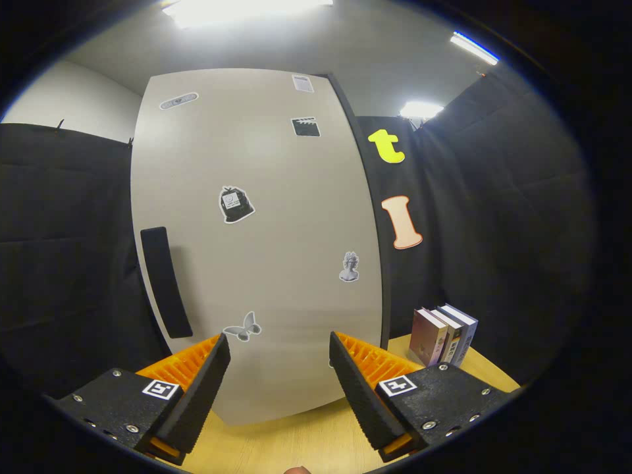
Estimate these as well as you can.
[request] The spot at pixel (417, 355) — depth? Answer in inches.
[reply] I'd estimate 21.8 inches.
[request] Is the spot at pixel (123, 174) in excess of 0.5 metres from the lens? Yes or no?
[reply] Yes.
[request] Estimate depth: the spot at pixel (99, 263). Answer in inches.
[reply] The spot at pixel (99, 263) sits about 22.8 inches away.
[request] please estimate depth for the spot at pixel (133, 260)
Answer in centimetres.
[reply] It's about 78.6 centimetres away.
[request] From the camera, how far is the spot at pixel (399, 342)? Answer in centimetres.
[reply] About 71.2 centimetres.
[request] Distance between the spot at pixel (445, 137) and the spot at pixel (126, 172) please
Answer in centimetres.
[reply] My estimate is 184.0 centimetres.
